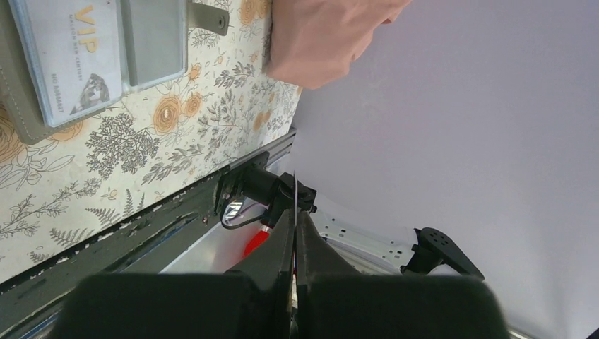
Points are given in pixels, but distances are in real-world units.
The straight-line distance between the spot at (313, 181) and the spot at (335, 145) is 129 mm.
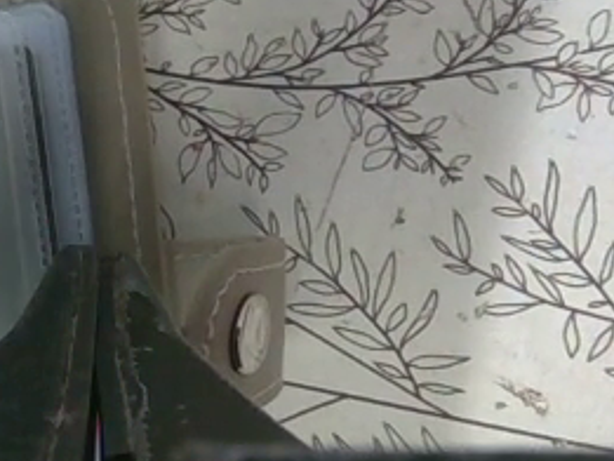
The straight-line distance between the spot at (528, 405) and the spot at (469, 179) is 35 mm.
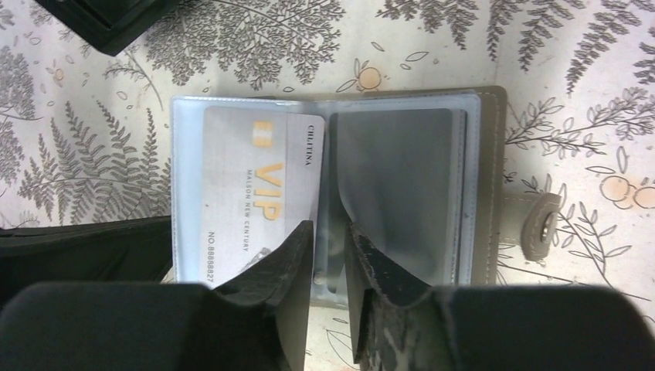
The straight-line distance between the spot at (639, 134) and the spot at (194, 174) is 181 mm.
